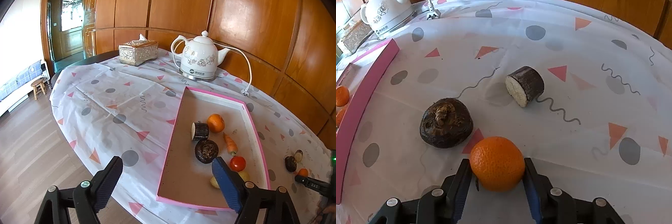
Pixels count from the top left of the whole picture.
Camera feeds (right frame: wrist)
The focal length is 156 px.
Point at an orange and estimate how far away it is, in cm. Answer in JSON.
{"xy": [498, 152], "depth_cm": 9.8}
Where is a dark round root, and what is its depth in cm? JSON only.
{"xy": [446, 127], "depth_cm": 12.1}
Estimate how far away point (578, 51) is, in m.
0.183
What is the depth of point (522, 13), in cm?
20.2
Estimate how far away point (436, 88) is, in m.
0.173
